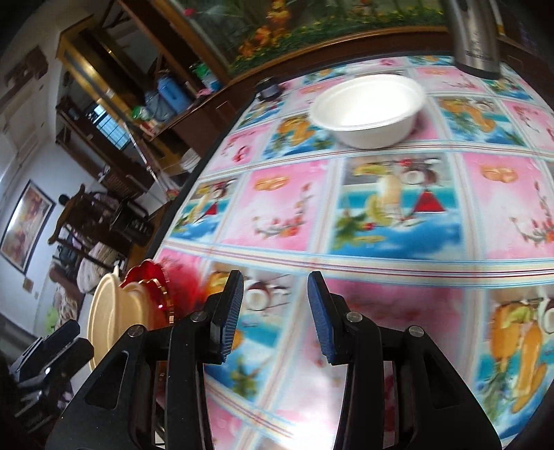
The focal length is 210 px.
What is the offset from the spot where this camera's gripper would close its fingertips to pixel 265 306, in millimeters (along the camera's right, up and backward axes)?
(-9, -37, -58)

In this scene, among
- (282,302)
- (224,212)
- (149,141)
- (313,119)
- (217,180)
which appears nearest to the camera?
(282,302)

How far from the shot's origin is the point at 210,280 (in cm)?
24.2

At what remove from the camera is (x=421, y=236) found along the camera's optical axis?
0.483 ft

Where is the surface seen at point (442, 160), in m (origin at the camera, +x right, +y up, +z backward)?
(0.179, 0.071, -0.166)

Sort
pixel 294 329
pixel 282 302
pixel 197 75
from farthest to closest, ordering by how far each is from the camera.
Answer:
pixel 197 75 → pixel 282 302 → pixel 294 329

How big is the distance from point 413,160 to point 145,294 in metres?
0.33

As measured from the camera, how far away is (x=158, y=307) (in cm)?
20.1

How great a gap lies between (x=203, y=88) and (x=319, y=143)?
1.44 m

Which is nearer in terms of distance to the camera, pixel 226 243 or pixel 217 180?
pixel 226 243

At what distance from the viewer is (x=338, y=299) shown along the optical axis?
92mm

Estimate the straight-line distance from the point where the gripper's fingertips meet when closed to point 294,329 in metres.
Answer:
0.06

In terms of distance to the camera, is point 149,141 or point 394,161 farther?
point 149,141

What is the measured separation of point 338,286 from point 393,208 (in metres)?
0.09

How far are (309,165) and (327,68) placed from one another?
413mm

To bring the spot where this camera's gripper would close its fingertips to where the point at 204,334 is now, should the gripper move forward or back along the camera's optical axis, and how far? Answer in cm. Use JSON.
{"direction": "back", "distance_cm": 5.6}

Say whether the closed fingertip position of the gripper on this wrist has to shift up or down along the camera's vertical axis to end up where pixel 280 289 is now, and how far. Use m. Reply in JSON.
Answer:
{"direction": "down", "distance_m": 0.021}

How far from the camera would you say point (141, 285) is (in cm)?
21.9

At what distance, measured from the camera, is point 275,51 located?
0.94m

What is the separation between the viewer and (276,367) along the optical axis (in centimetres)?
14.9

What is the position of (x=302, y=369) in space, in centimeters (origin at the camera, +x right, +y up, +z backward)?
(2.2, -11.2, -13.8)

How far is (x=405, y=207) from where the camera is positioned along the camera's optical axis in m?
0.17

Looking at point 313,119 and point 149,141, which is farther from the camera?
point 149,141

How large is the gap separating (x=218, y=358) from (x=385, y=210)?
17.8 cm

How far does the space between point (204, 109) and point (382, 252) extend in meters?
1.49

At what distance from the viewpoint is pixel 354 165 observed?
22.6cm

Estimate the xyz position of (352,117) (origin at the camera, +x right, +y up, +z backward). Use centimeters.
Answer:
(11.2, 15.6, -26.3)
